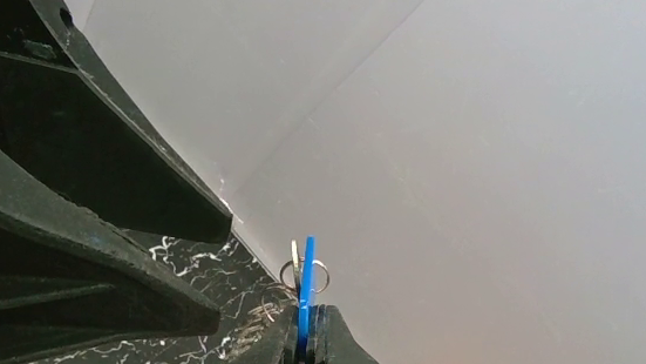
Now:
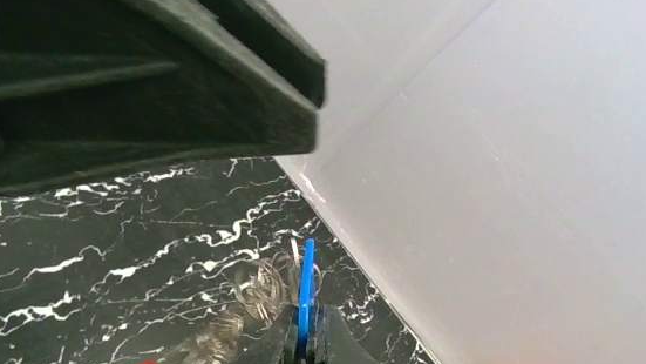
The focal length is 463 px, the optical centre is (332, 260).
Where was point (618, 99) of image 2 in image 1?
[500, 124]
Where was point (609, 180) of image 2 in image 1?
[498, 196]
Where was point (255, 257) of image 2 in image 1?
hidden
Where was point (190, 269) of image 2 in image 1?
hidden
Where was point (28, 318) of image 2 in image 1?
out of view
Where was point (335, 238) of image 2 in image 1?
[255, 259]
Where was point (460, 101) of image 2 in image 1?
[363, 126]
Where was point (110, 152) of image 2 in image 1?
moved
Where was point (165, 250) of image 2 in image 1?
hidden
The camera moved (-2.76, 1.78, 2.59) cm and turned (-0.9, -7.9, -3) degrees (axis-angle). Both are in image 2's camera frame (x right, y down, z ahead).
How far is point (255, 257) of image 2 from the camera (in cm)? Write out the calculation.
In image 1: hidden, so can't triangulate
Depth ≈ 66.0 cm
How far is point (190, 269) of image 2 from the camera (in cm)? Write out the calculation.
In image 1: hidden, so can't triangulate
Depth ≈ 58.5 cm
